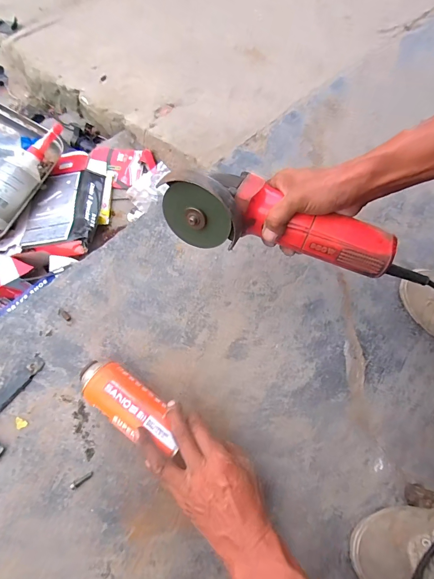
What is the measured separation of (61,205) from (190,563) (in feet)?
2.109

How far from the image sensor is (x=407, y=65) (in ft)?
2.705

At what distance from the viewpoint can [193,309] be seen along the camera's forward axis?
53.3cm

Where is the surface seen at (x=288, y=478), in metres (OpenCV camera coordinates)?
(0.095, 0.252, 0.449)

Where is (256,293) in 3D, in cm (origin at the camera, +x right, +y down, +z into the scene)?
(6.4, 0.7, 54.6)

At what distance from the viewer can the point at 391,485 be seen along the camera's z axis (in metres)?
0.450

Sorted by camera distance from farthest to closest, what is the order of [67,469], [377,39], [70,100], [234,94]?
[70,100] → [377,39] → [234,94] → [67,469]

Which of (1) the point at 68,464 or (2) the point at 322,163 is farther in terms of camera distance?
(2) the point at 322,163

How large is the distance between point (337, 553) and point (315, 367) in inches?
9.03

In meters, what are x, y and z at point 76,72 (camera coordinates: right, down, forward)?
(-0.418, -0.645, 1.000)

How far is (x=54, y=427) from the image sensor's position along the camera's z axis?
46.2 centimetres

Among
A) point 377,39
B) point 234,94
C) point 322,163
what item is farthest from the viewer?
point 377,39

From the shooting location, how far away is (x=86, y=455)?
45.1 centimetres

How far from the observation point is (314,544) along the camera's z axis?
0.423 metres

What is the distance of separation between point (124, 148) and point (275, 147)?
0.368 metres

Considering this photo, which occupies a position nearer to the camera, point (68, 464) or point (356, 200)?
point (356, 200)

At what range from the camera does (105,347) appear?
1.650 feet

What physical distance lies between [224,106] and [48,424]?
710 mm

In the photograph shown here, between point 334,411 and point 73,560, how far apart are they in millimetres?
382

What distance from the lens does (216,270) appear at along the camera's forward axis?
0.563 meters

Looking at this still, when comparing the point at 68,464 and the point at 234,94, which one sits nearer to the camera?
the point at 68,464

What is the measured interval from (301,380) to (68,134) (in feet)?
2.979

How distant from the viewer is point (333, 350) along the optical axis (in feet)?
1.689
